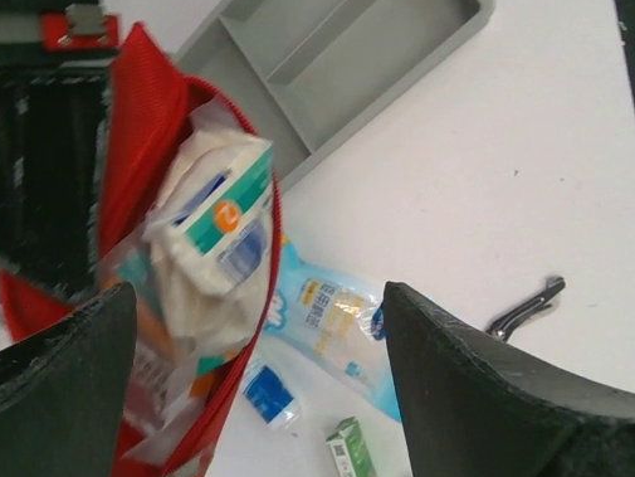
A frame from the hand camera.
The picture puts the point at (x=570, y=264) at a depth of 36 cm.
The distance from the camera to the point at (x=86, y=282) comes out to 17 cm.
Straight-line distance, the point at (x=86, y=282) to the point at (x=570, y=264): 30 cm.
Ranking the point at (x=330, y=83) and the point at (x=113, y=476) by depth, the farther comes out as the point at (x=330, y=83).
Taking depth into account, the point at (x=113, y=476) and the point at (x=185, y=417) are 3 cm apart.
